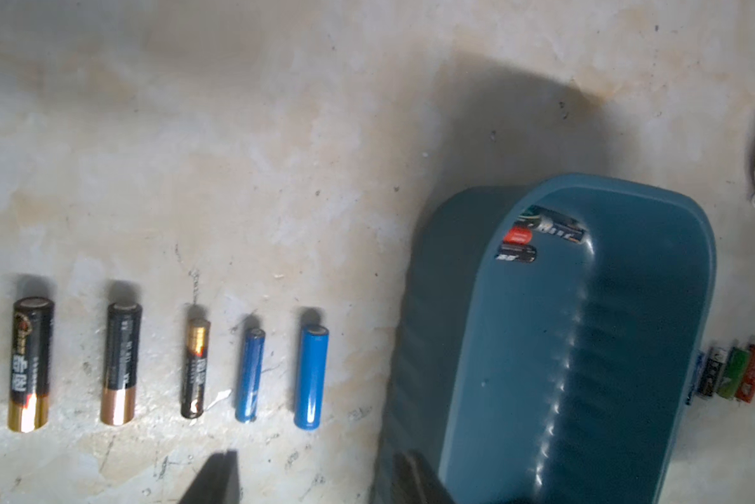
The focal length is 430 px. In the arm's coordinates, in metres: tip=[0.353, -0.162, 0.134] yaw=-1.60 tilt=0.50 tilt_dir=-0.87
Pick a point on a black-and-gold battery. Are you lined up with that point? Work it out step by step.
Black-and-gold battery: pixel (34, 310)
Spot straight below the gripper: (234, 307)
Offset right in the picture ≈ -0.077 m
Offset up in the picture ≈ 0.012 m
Picture right, in the arm's axes = (cos(yaw), sin(yaw)) = (cos(-1.60), sin(-1.60)) = (-0.029, -1.000)
Picture up, in the arm's axes = (-sin(yaw), cos(yaw)) = (1.000, -0.029)
Move = offset right × picture right + offset up × picture up = -0.077 × (-0.029, -1.000) + 0.012 × (1.000, -0.029) = (0.014, 0.077) m
New position = tip + move = (0.353, -0.162) + (0.014, 0.077) = (0.367, -0.085) m
Length of the move = √(0.014² + 0.077²) = 0.078 m
Lined up (within 0.02 m)? 0.078 ≥ 0.02, so no
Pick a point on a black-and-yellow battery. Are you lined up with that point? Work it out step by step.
Black-and-yellow battery: pixel (199, 328)
Spot straight below the gripper: (234, 307)
Offset right in the picture ≈ -0.017 m
Offset up in the picture ≈ -0.005 m
Picture right, in the arm's axes = (cos(yaw), sin(yaw)) = (cos(-1.60), sin(-1.60)) = (-0.029, -1.000)
Picture up, in the arm's axes = (-sin(yaw), cos(yaw)) = (1.000, -0.029)
Move = offset right × picture right + offset up × picture up = -0.017 × (-0.029, -1.000) + (-0.005) × (1.000, -0.029) = (-0.005, 0.017) m
New position = tip + move = (0.353, -0.162) + (-0.005, 0.017) = (0.348, -0.145) m
Length of the move = √((-0.005)² + 0.017²) = 0.018 m
Lined up (within 0.02 m)? 0.018 < 0.02, so yes
